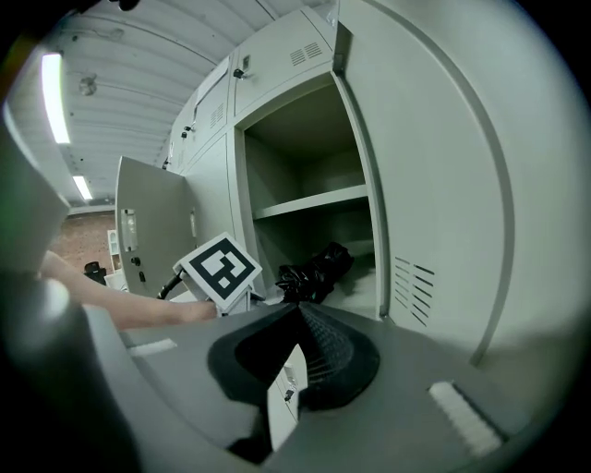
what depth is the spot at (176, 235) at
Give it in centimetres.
The depth is 37.4 centimetres.
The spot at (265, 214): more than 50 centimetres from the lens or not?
No
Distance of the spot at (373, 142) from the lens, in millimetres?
Roughly 148 millimetres from the viewpoint.
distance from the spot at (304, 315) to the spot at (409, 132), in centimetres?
About 17.0 centimetres.
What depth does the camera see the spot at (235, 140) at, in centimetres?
I'd estimate 26.7 centimetres.
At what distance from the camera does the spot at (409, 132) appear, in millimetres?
It's 83 millimetres away.
